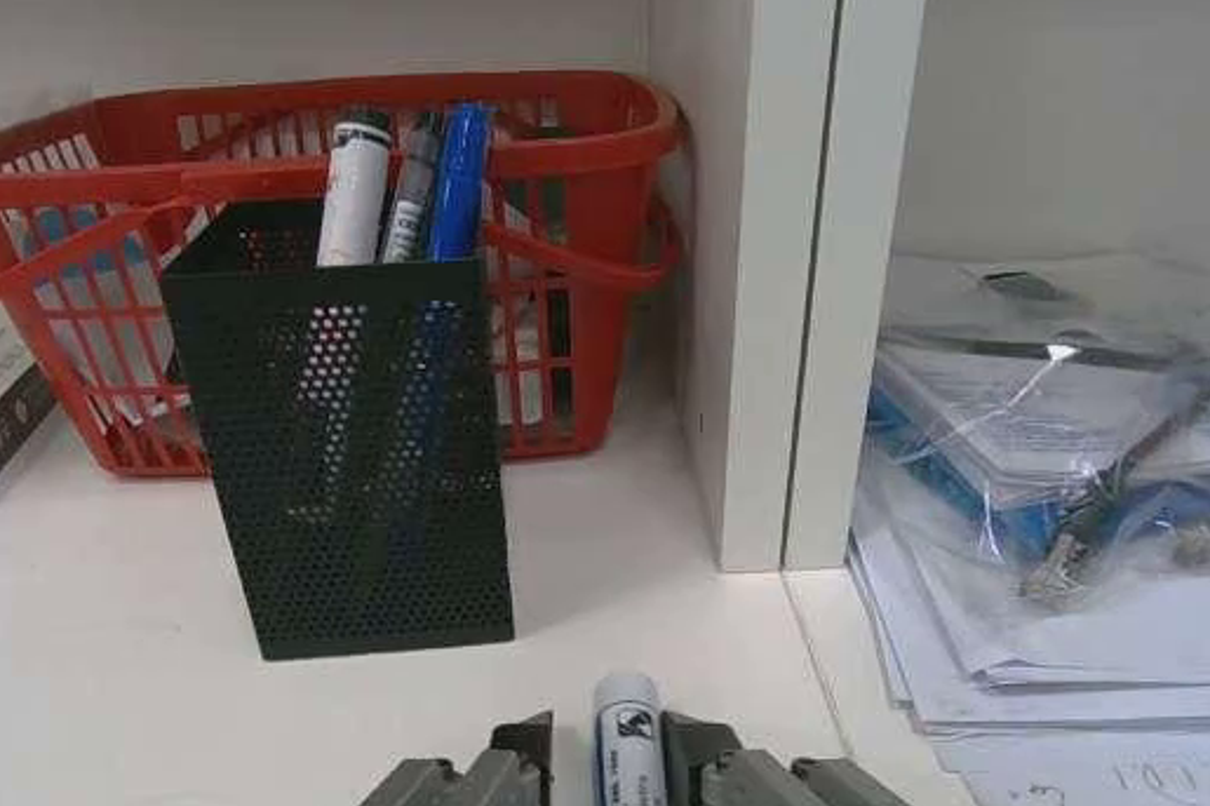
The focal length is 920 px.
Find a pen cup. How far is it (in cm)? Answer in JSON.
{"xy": [337, 379], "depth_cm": 21.7}
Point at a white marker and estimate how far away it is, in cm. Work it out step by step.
Pixel: (630, 750)
Edges: (597, 750), (660, 747)
Span in pixels = sqrt((660 - 597)**2 + (750 - 747)**2) = 63 px
True span ~ 1.4 cm
Distance = focal length * true span / span in pixels = 920 * 1.4 / 63 = 20.4 cm
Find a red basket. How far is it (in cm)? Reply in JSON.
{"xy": [71, 203], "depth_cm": 26.7}
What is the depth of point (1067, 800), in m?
0.208
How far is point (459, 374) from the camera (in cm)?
22.0
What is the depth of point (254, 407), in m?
0.218
